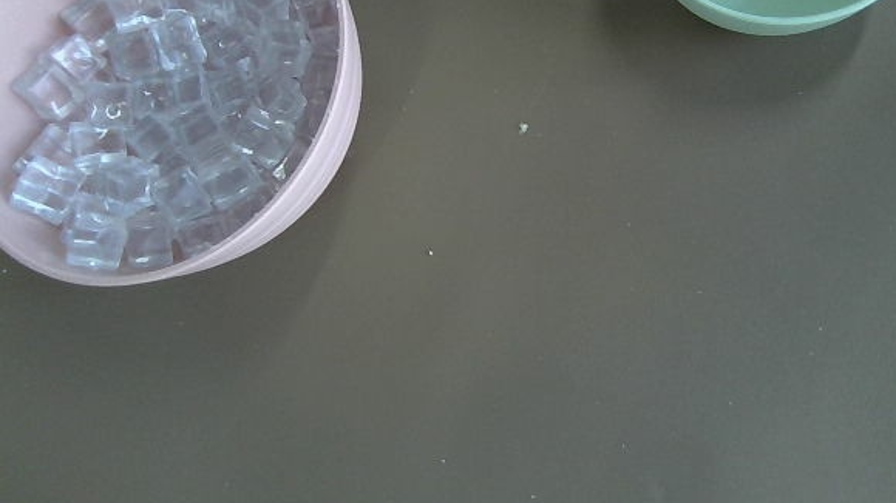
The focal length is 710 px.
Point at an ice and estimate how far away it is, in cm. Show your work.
Location: (47, 88)
Edge pixels: (32, 108), (65, 73)
Size in the image = sqrt((65 - 32)^2 + (108 - 73)^2) = 48 px
Actual size ≈ 2.4 cm
Depth = focal length * actual size / size in the image = 710 * 2.4 / 48 = 35.5 cm
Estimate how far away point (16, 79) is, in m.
0.36
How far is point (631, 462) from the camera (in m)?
0.34
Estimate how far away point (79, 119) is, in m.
0.37
